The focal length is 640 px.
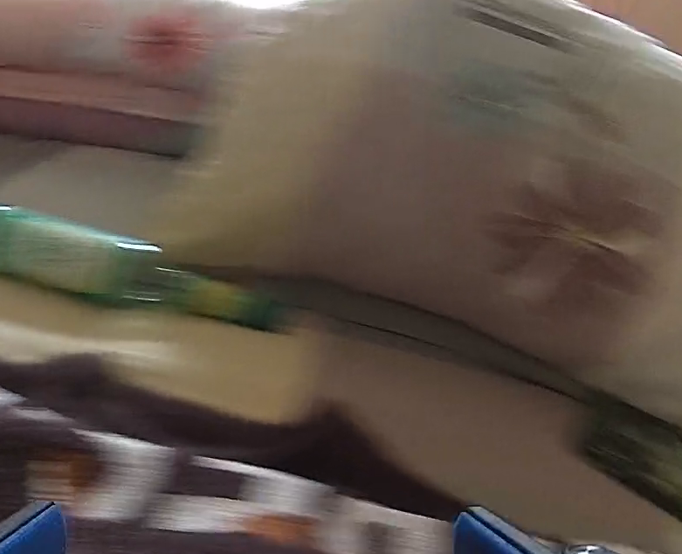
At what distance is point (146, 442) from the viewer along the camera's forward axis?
0.28 meters

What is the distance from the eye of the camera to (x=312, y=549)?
0.24 m

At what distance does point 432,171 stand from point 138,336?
0.698 ft

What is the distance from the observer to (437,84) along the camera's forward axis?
42.1 centimetres

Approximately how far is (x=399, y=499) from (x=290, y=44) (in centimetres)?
33.9

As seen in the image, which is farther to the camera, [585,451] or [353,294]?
[353,294]

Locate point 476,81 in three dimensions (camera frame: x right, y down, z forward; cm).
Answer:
(9.2, -13.2, 42.0)

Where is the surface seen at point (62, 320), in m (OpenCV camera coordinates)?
(-0.178, 0.025, 0.391)

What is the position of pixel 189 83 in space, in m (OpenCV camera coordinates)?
(-0.146, -0.197, 0.623)

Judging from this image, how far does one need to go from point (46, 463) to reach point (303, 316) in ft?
0.76

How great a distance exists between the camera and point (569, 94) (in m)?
0.41

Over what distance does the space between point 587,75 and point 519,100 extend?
0.06 metres

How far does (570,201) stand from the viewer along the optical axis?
0.40 meters

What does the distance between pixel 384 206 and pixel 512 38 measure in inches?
6.30

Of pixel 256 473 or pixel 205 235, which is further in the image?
pixel 205 235

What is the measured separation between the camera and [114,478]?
0.823ft

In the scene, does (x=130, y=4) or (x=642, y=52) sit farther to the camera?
(x=130, y=4)

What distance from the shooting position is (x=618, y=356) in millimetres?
402

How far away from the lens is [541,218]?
400mm

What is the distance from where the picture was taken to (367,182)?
1.371ft

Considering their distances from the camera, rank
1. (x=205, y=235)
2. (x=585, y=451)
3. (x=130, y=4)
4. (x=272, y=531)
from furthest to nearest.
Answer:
(x=130, y=4)
(x=205, y=235)
(x=585, y=451)
(x=272, y=531)

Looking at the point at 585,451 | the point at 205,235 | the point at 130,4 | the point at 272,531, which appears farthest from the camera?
the point at 130,4

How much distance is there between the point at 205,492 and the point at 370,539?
2.78 inches
